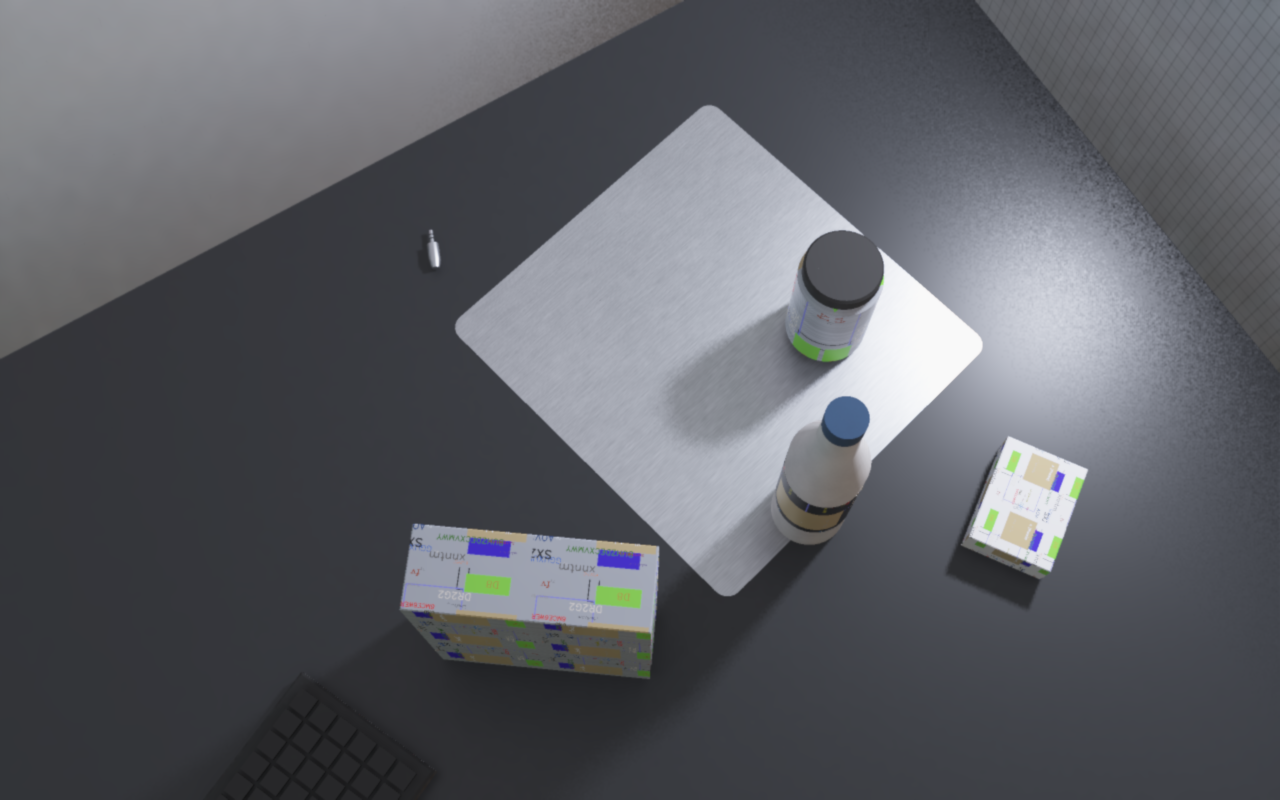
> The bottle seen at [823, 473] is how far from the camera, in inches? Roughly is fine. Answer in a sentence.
The bottle seen at [823, 473] is at a depth of 38 inches.
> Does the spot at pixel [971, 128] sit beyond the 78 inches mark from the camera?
Nope
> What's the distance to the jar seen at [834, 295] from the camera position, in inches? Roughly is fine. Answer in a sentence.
Seen from the camera, the jar seen at [834, 295] lies at a depth of 41 inches.
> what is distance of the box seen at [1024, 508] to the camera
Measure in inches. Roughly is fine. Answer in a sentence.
The distance from the camera to the box seen at [1024, 508] comes out to 43 inches.
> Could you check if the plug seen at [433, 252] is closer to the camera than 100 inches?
Yep
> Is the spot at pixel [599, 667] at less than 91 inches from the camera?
Yep
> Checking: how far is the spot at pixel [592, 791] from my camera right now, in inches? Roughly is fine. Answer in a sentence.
Measured from the camera, the spot at pixel [592, 791] is 41 inches away.
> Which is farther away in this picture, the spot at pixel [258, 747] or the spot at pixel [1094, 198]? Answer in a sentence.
When the spot at pixel [258, 747] and the spot at pixel [1094, 198] are compared by camera distance, the farther is the spot at pixel [1094, 198].
